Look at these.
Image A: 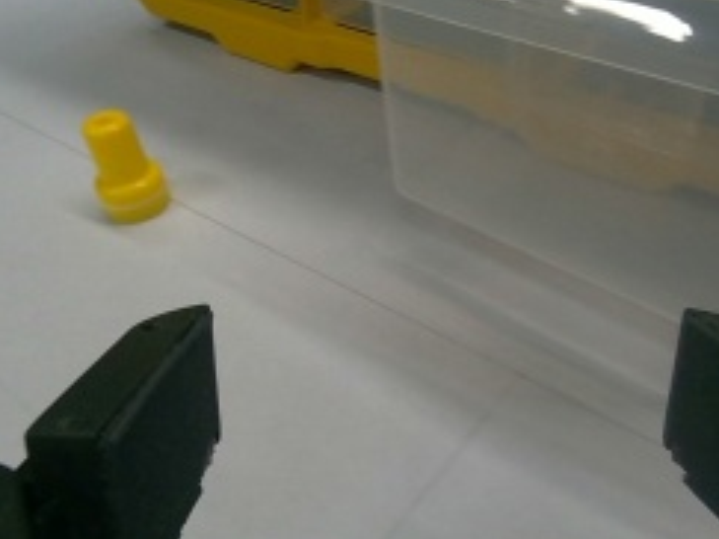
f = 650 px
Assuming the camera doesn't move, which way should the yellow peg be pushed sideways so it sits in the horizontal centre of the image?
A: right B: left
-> A
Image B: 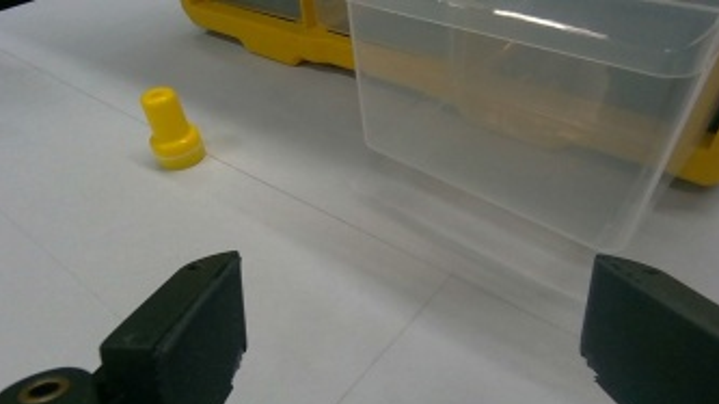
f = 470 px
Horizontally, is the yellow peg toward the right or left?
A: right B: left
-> B
